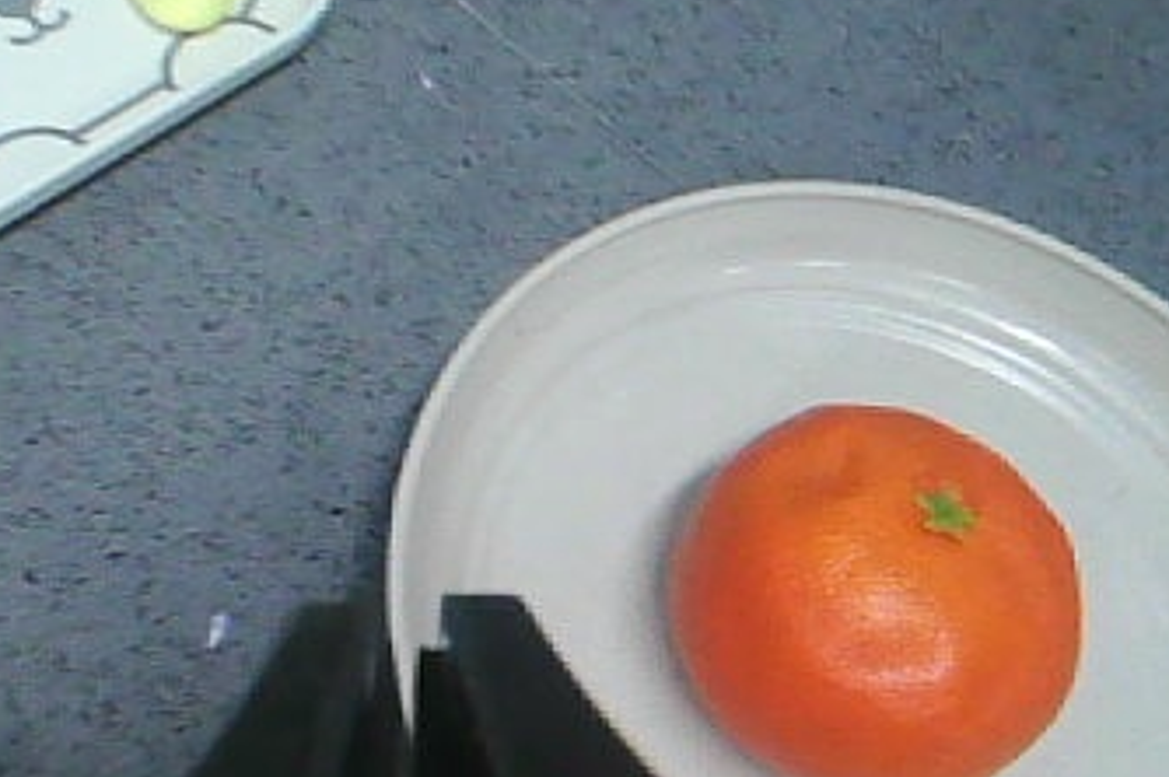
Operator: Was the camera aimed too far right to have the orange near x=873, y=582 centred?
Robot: no
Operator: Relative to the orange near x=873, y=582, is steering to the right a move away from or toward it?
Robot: toward
